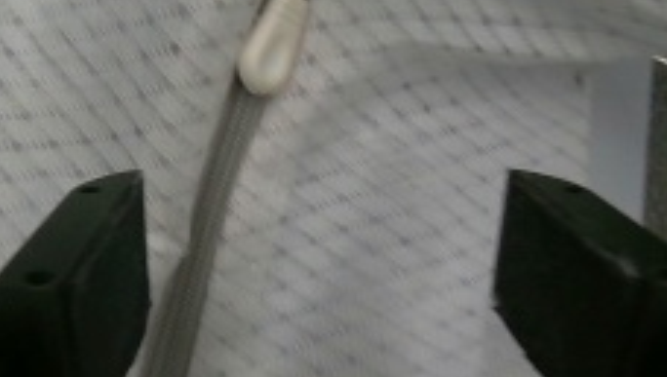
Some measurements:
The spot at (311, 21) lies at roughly 0.153 m from the camera.
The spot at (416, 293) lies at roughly 0.136 m from the camera.
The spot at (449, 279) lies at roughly 0.140 m from the camera.
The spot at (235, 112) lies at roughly 0.139 m from the camera.
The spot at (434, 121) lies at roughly 0.153 m from the camera.
